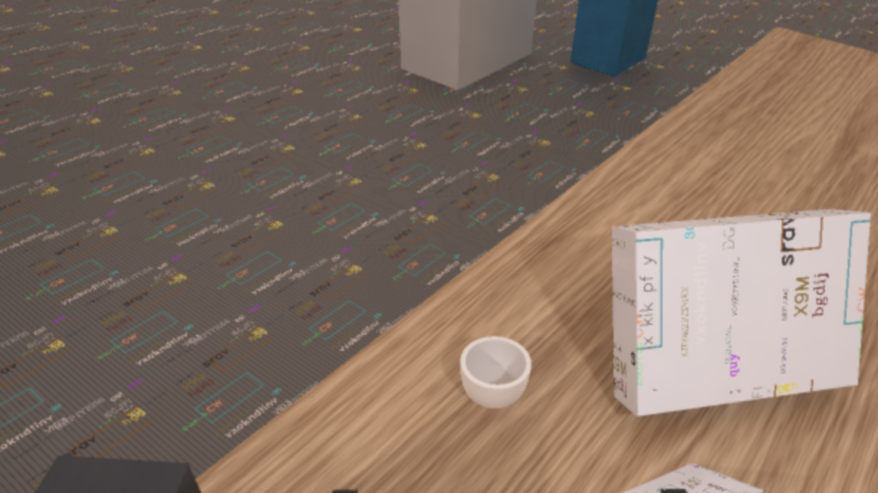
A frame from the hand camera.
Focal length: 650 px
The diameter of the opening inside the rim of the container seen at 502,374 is 4 centimetres.
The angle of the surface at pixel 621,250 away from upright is 0 degrees.
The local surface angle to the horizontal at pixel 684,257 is 60 degrees.
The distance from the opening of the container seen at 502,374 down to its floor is 2 centimetres.
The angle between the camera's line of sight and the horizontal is 37 degrees.
